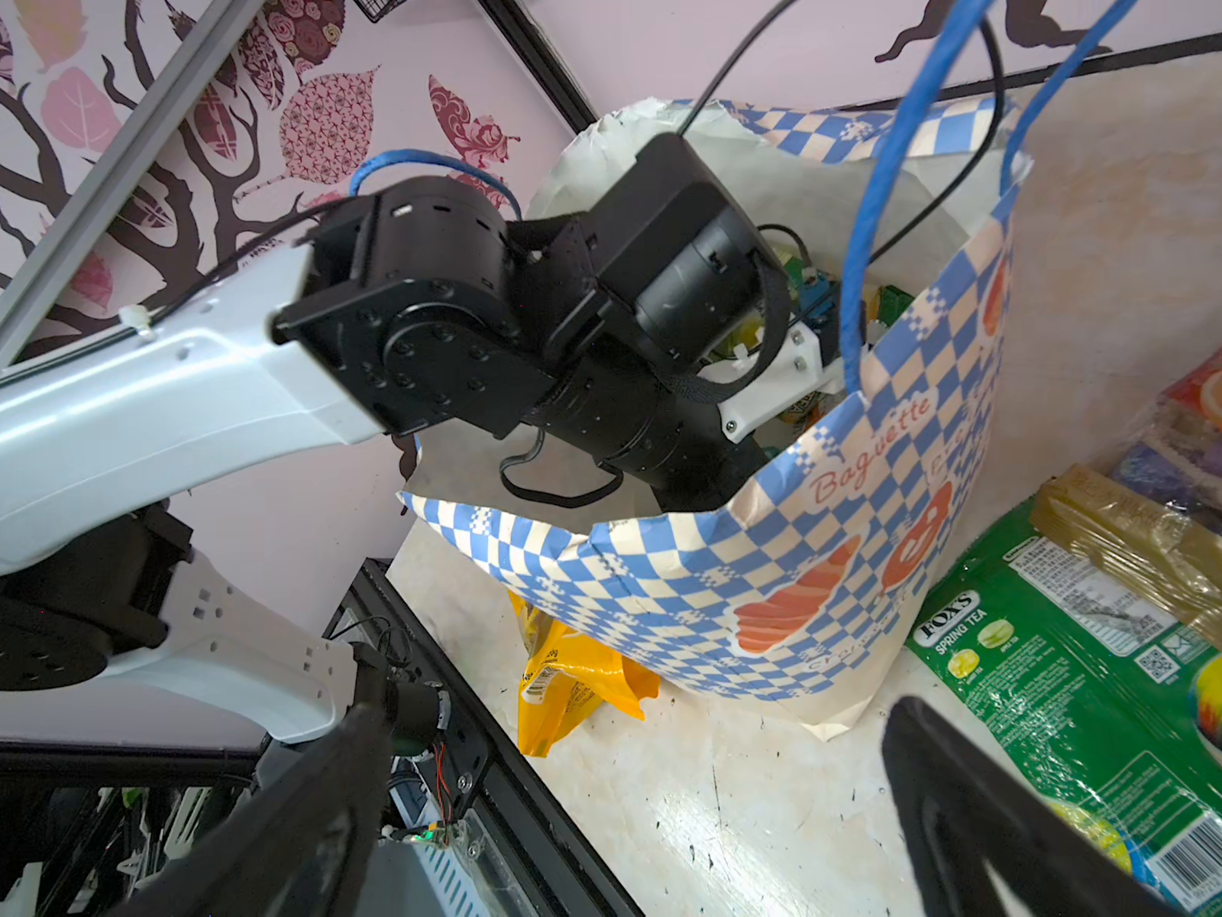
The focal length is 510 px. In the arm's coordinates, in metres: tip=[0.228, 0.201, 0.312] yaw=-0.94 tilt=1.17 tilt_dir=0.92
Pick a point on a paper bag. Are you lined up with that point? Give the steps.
Paper bag: pixel (834, 555)
Going straight down, the gripper lands at: (929, 804)
Error right in the picture ≈ 0.023 m (as if seen from straight overhead; perspective puts the point's pixel left of the landing spot)
Error up in the picture ≈ 0.059 m
Picture right, in the arm's axes = (cos(yaw), sin(yaw)) = (cos(-0.94), sin(-0.94)) = (0.590, -0.808)
Picture up, in the arm's axes = (-sin(yaw), cos(yaw)) = (0.808, 0.590)
Move = error right × picture right + error up × picture up = 0.023 × (0.590, -0.808) + 0.059 × (0.808, 0.590) = (0.061, 0.016) m
Target = tip + move = (0.228, 0.201) + (0.061, 0.016) = (0.289, 0.217) m
Distance to move = √(0.061² + 0.016²) = 0.063 m
Lined up (within 0.02 m)? 0.063 ≥ 0.02, so no
